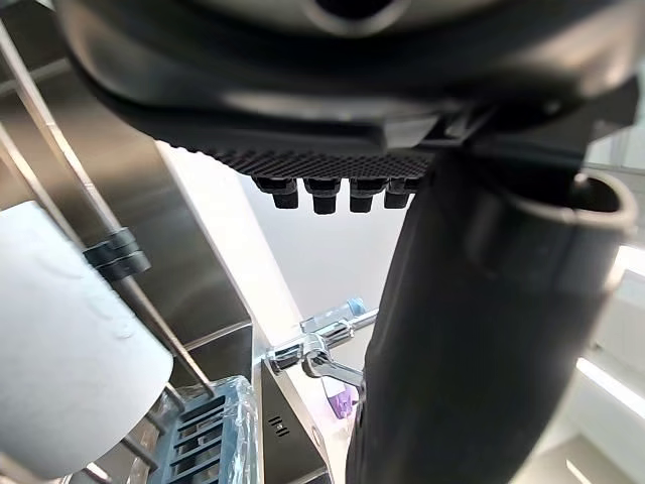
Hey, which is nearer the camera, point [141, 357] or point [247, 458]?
Of the two, point [141, 357] and point [247, 458], the one nearest the camera is point [141, 357].

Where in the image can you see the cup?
[60, 353]

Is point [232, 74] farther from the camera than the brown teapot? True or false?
I don't see any brown teapot in this image.

